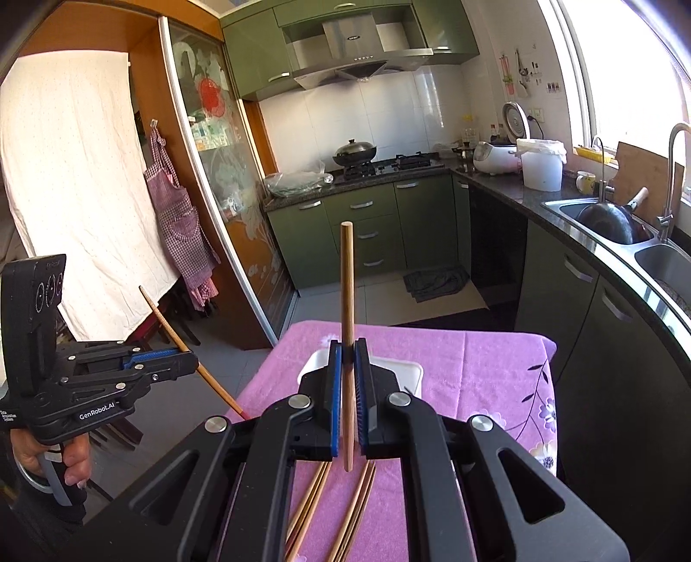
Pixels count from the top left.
The surface at 460,110 is how far from the camera? Round it. Tell me briefly.
6 ft or so.
checking depth order, the surface at 405,211 or the surface at 172,98 nearer the camera? Answer in a sentence.
The surface at 172,98 is the nearer one.
Please verify whether the lens is less than 2 ft from the surface at 176,194. Return a boolean.
false
Tell me if the surface at 183,268 is beyond 1.8 ft from the camera. Return a boolean.
true
Let me check the distance from the surface at 201,135 to the surface at 172,98. Round it. Tell me briefly.
About 1 ft, straight-line.
